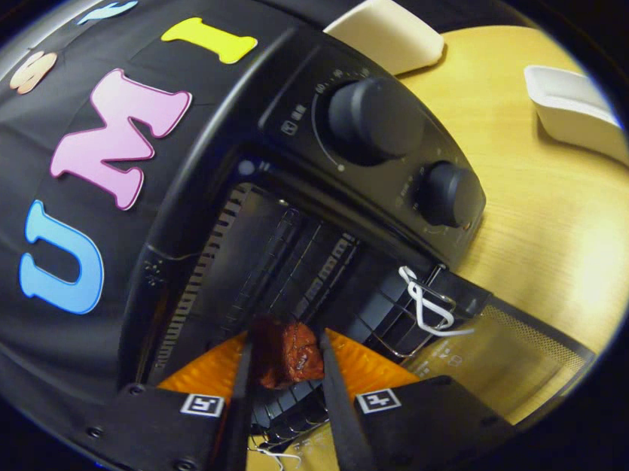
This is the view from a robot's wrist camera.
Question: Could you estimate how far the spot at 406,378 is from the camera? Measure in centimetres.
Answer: approximately 7.9 centimetres

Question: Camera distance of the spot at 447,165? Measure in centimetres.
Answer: approximately 10.5 centimetres

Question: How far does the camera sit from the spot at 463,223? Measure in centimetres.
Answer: approximately 11.2 centimetres

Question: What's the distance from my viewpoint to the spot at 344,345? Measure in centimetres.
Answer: approximately 11.9 centimetres

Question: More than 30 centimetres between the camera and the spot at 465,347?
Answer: no

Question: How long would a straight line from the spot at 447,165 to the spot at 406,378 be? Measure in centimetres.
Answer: approximately 11.1 centimetres

